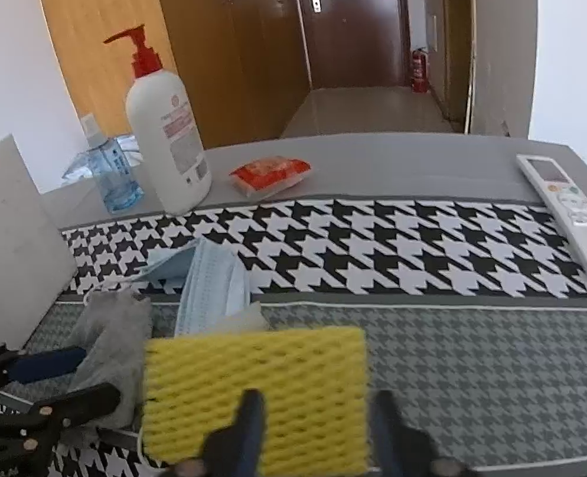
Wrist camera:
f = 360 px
How far into the scene is the black-and-white houndstooth cloth at x=434, y=241, counting from the camera?

approximately 26.2 cm

Of the two, pixel x=129, y=270 and the yellow foam sponge at x=302, y=402, which one is farther back?

pixel x=129, y=270

Tell me the distance between pixel x=100, y=62 and the black-and-white houndstooth cloth at x=434, y=241.

approximately 158.6 cm

